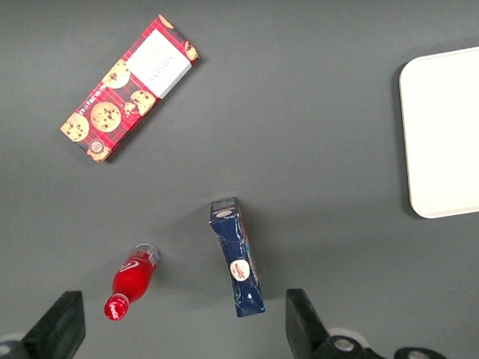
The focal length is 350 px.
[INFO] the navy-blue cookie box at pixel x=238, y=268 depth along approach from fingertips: 29.8 cm.
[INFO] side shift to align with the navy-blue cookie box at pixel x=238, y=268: Right by 5.7 cm.
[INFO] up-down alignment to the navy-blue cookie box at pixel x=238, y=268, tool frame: Down by 12.1 cm.
